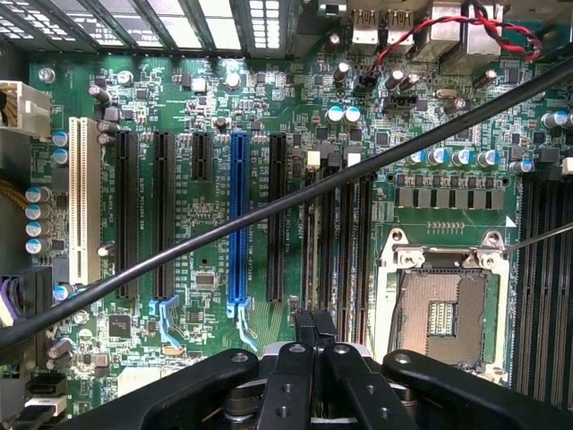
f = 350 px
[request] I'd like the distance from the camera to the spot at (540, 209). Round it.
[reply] It's 20 centimetres away.
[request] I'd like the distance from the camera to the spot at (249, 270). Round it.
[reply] It's 20 centimetres away.
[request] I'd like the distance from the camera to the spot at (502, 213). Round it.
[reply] It's 20 centimetres away.
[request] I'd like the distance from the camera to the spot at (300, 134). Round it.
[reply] It's 20 centimetres away.
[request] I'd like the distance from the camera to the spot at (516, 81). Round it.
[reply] It's 20 centimetres away.
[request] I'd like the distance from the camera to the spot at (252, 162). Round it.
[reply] It's 20 centimetres away.
